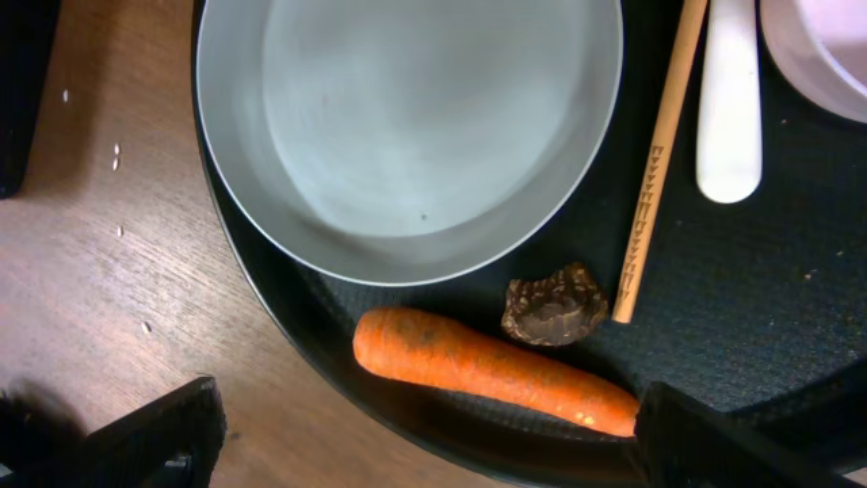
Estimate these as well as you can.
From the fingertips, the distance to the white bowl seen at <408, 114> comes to 15 centimetres.
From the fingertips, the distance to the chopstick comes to 13 centimetres.
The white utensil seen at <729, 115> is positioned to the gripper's right.
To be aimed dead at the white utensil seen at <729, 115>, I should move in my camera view up.
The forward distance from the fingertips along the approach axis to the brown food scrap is 8 centimetres.
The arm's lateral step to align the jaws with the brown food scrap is 5 centimetres right.
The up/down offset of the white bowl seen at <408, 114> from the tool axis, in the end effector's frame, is 4 centimetres up.
